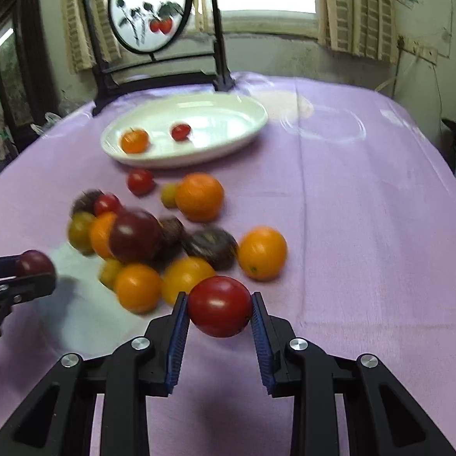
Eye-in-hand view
> If the gripper always grabs whichever remaining object is closest to the camera, would it grab the red tomato at (220,302) later than the small orange at (200,192)?
No
> If the camera's near clipping plane were pushed steadily outward, which of the red tomato at (220,302) or the small orange at (200,192) would get clipped first?
The red tomato
> If this photo were printed on thin paper and viewed from the printed side, on which side would the lilac cloth at (390,271) be: left or right?
Right
